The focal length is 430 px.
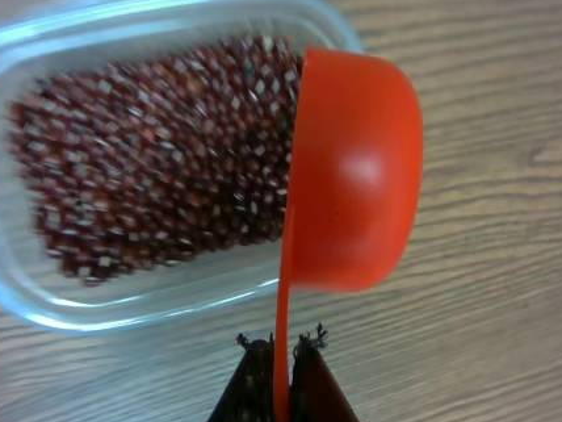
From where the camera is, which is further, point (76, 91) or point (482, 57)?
point (482, 57)

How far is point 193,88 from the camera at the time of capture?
190mm

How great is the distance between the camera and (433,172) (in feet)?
0.857

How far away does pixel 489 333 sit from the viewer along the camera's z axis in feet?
0.960

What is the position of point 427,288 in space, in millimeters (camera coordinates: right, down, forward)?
(96, 51, 275)

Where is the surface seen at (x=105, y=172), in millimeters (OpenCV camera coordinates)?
(-77, -17, 190)

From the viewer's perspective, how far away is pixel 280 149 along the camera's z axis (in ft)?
0.659

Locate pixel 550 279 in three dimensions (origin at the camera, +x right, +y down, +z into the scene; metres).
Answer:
(0.192, 0.048, 0.295)

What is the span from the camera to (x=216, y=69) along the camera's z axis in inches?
7.42

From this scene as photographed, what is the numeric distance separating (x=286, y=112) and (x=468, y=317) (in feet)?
0.635

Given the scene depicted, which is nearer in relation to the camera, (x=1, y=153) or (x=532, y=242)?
(x=1, y=153)

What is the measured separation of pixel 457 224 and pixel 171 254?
0.181 metres

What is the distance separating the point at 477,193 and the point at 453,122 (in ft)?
0.162

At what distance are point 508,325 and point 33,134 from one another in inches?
12.18

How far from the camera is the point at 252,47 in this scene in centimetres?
18.7

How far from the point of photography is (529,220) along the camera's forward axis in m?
0.283

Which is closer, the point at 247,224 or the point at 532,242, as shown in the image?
the point at 247,224

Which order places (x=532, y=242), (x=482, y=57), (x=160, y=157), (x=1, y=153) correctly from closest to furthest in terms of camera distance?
1. (x=1, y=153)
2. (x=160, y=157)
3. (x=482, y=57)
4. (x=532, y=242)

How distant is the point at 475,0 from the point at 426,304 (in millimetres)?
189

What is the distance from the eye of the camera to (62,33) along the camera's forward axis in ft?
0.481

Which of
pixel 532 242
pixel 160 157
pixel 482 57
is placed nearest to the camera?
pixel 160 157

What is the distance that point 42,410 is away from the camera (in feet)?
0.780

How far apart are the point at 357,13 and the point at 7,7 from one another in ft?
0.570
